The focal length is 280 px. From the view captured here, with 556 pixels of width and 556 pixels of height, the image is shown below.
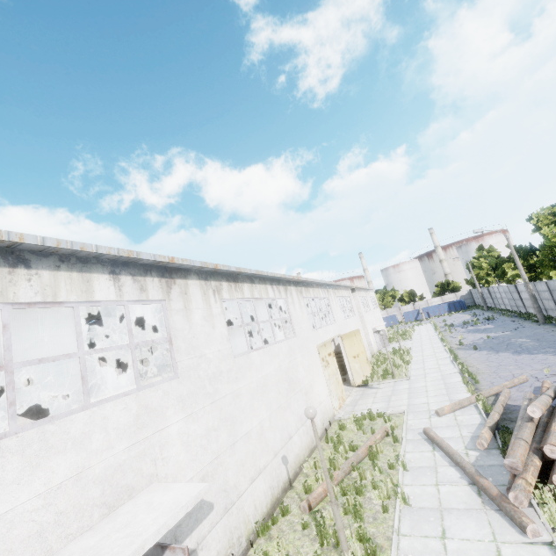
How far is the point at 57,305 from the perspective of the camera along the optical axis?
5.37 m

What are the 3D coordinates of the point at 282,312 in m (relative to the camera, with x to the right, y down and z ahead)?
(0.50, 4.16, 33.61)

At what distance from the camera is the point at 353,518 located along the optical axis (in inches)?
278

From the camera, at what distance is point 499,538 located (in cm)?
608

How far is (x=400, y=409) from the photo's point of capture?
14561mm

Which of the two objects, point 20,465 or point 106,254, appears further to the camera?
point 106,254

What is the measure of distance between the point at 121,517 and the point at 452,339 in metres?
33.0

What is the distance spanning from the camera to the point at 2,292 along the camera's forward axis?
15.3 ft

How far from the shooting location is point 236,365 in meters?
9.47

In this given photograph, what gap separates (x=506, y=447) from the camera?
8.46 m

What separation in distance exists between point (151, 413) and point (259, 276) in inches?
288

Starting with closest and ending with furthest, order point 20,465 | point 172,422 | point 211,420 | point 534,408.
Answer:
point 20,465, point 172,422, point 211,420, point 534,408

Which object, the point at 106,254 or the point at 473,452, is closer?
the point at 106,254

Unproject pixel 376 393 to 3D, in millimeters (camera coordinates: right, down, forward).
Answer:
(6331, 7512, 18180)

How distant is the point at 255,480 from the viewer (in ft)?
28.1

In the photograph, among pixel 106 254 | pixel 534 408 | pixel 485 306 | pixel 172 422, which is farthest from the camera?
pixel 485 306

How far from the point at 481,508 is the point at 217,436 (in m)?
6.92

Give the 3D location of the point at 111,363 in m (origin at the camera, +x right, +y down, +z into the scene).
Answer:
(-13.06, 6.70, 21.92)

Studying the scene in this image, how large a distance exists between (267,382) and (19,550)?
7.56m

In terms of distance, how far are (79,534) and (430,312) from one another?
65087 millimetres

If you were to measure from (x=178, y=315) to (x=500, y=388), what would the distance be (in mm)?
15146

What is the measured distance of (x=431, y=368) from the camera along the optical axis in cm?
2066

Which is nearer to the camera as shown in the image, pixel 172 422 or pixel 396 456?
pixel 172 422
